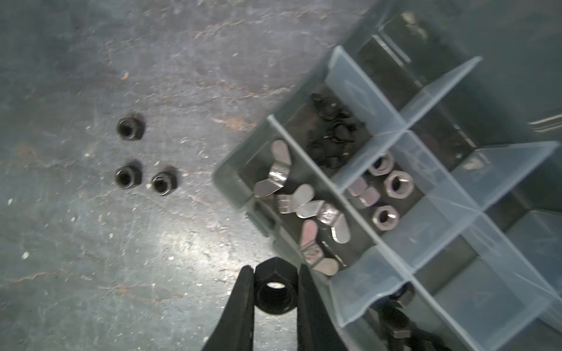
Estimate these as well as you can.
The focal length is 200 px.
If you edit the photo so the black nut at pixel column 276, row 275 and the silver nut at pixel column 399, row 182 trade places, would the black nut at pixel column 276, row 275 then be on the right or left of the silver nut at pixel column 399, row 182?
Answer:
right
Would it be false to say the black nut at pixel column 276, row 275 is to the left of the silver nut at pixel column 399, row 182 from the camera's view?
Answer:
no
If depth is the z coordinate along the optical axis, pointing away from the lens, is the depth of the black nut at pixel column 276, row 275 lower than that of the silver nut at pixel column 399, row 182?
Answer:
yes
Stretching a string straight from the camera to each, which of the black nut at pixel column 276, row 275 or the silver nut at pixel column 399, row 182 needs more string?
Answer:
the silver nut
